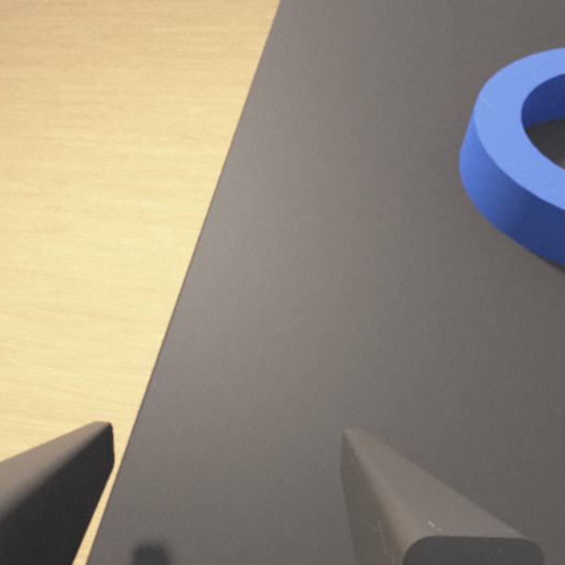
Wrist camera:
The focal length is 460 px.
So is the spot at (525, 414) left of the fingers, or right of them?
right
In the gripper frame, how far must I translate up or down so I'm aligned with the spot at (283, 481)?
down: 16 mm
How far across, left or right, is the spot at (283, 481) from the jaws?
right: 16 mm
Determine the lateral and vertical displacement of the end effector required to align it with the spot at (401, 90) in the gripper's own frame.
right: 80 mm / up: 121 mm
